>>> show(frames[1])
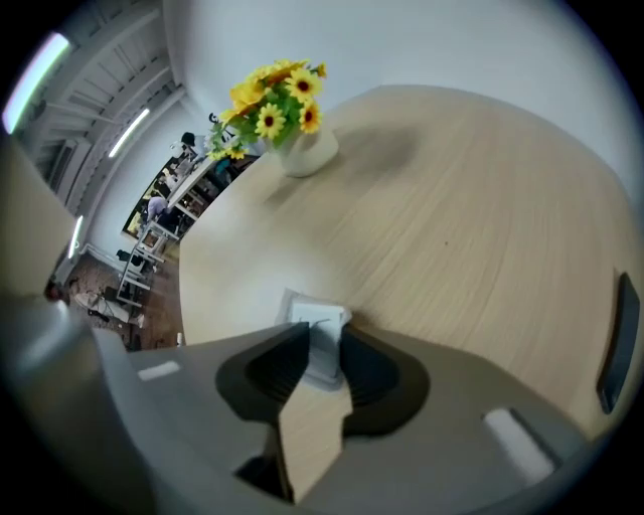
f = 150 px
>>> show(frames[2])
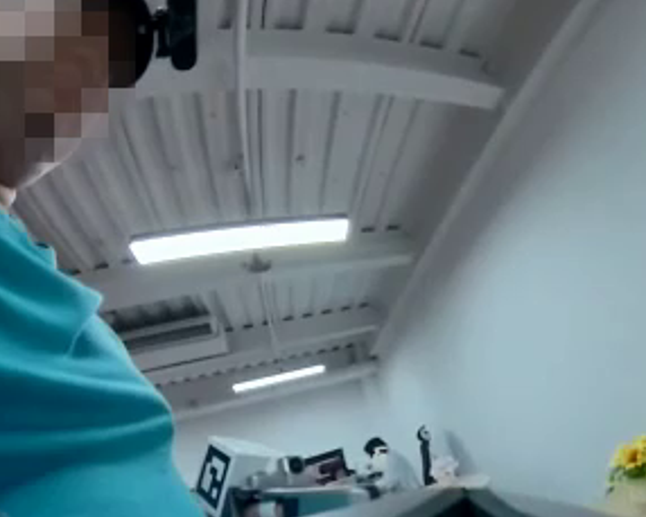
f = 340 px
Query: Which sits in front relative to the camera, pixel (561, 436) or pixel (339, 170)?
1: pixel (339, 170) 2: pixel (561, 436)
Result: 2
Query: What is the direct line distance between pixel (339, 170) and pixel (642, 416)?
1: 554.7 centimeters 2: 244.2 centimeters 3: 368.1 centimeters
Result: 2
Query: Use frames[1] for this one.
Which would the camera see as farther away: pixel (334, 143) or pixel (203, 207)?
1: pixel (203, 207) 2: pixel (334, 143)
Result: 1
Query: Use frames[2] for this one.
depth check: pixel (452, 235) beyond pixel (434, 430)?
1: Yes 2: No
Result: 2
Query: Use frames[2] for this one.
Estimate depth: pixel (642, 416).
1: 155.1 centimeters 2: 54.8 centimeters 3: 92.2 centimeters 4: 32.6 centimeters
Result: 3
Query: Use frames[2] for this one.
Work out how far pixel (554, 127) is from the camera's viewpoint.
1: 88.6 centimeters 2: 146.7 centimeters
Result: 2
